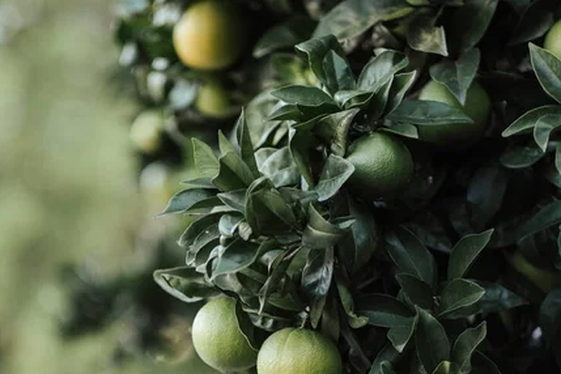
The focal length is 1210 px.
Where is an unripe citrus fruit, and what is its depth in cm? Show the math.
Position in the image: (298, 365)
Endpoints: (258, 360), (341, 370)
Size in pixels = sqrt((341 - 258)**2 + (370 - 360)**2) = 84 px
True size ~ 6.5 cm
Distance from the camera = focal length * true size / size in pixels = 1210 * 6.5 / 84 = 93.6 cm
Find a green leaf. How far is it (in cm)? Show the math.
Position in the image: (426, 113)
Endpoints: (390, 113), (472, 120)
Size in pixels = sqrt((472 - 390)**2 + (120 - 113)**2) = 82 px
True size ~ 6.5 cm
Distance from the camera = focal length * true size / size in pixels = 1210 * 6.5 / 82 = 95.9 cm
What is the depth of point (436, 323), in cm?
90.9
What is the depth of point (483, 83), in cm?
103.5
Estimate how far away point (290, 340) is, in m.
0.931
